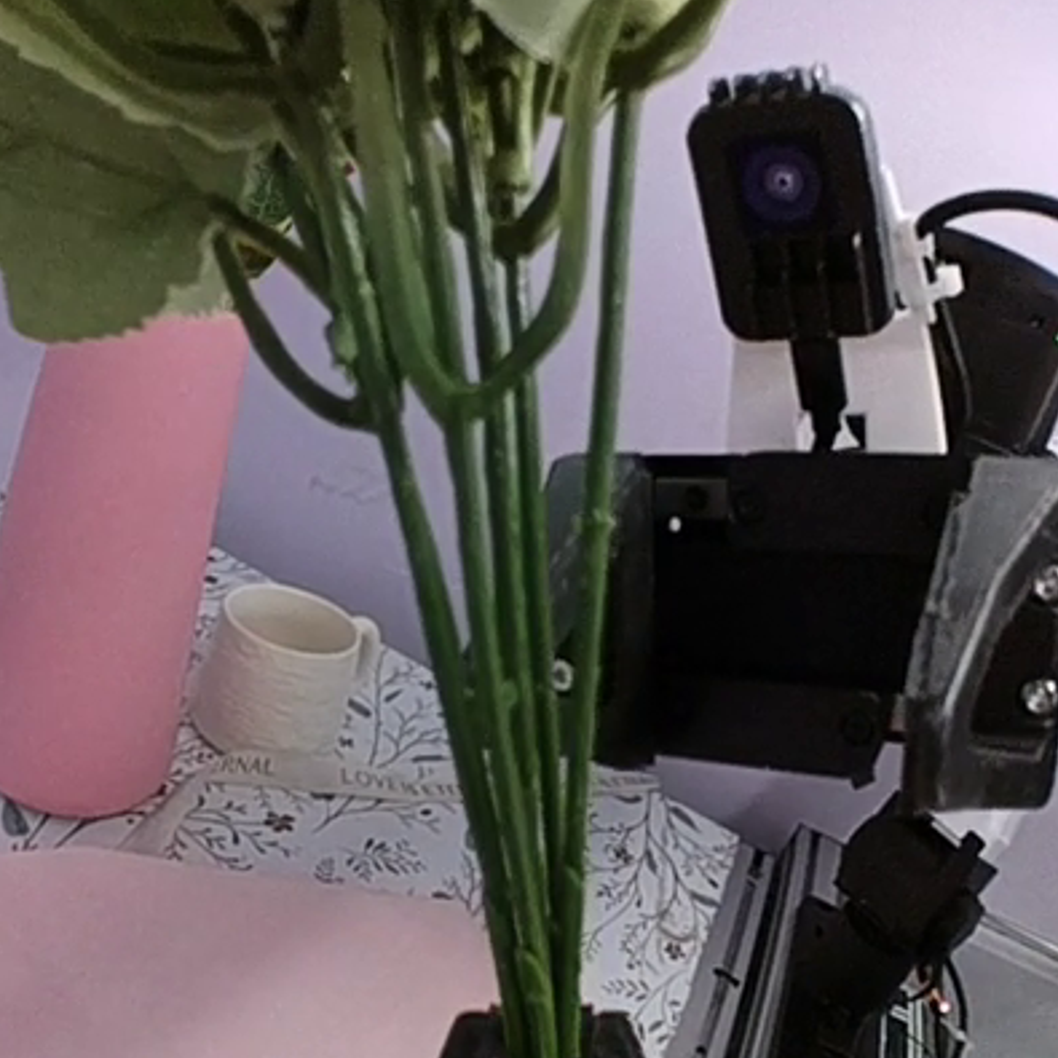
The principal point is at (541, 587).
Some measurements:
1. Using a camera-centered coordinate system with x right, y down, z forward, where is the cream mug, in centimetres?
(-14.5, 3.9, 51.8)
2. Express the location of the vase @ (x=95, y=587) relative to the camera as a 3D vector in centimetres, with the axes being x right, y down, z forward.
(-20.2, 0.0, 38.2)
